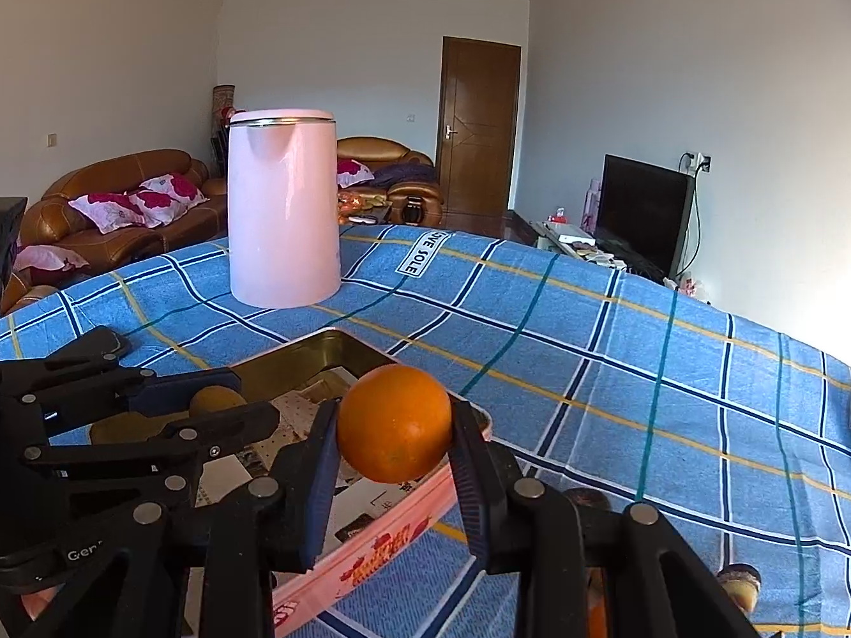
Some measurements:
<question>If the small orange at (x=395, y=414) and the pink kettle were each packed in a box cut exactly to size, which box would the small orange at (x=395, y=414) go into, the bigger box or the smaller box? Answer in JSON.</question>
<answer>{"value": "the smaller box"}</answer>
<question>The pink kettle never gets reached by a sideways scan starting at the image centre if the scan goes which way, left or right? Answer in JSON.</question>
<answer>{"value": "right"}</answer>
<question>Splitting the image down the middle, would the left piece hold more or less of the pink kettle than the right piece? Answer in JSON.</question>
<answer>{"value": "more"}</answer>
<question>Compared with the pink kettle, does the small orange at (x=395, y=414) need the focus ring turned more toward minimum focus? Answer in JSON.</question>
<answer>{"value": "yes"}</answer>
